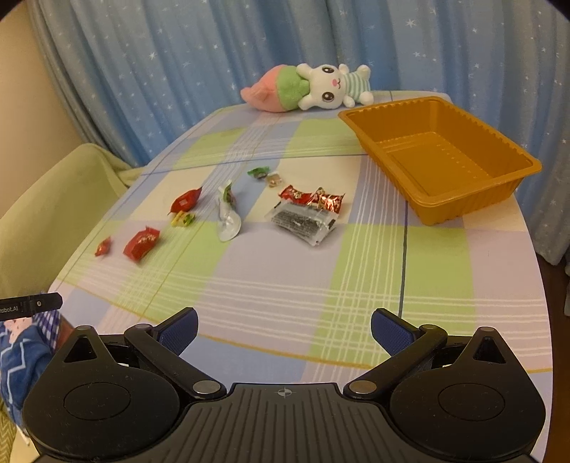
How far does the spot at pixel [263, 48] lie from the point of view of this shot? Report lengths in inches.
around 28.8 in
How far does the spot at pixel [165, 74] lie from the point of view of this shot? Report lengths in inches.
around 33.9 in
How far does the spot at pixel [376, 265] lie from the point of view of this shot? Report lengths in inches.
around 10.6 in
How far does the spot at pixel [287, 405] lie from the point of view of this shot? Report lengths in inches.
around 2.0 in
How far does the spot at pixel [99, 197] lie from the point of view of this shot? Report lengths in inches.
around 47.0 in
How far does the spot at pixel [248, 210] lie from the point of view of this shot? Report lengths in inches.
around 15.5 in
